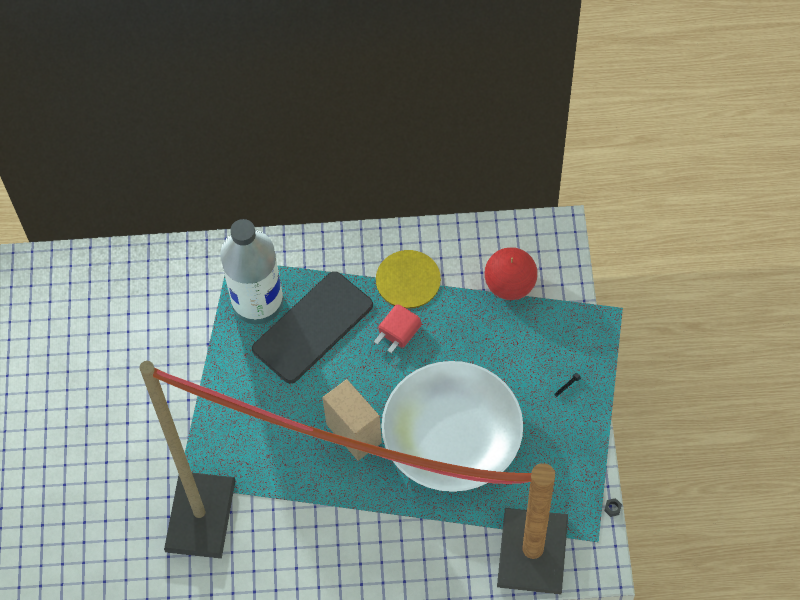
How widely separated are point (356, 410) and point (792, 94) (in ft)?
4.766

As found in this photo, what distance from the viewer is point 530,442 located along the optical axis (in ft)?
7.143

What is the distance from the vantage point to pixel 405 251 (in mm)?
2304

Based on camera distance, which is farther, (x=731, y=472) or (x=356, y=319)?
(x=731, y=472)

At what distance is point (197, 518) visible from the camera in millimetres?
2125

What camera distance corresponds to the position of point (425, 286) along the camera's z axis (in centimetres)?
227.9

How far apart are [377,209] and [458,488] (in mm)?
740

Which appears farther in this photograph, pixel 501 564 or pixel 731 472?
pixel 731 472

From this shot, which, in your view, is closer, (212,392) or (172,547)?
(212,392)

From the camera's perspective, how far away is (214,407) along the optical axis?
7.249 feet

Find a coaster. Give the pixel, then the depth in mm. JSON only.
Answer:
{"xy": [408, 279], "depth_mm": 2284}

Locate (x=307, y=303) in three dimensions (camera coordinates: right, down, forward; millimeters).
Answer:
(-122, 5, 2266)

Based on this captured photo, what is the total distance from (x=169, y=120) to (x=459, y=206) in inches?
20.43

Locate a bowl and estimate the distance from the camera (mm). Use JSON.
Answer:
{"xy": [453, 422], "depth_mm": 2188}

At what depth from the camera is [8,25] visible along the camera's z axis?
7.414ft

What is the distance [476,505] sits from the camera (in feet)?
7.021

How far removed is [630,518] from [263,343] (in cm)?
87.1

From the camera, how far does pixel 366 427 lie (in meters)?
2.103

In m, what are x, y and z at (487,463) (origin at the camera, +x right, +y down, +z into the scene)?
(0.110, 0.205, 2.154)
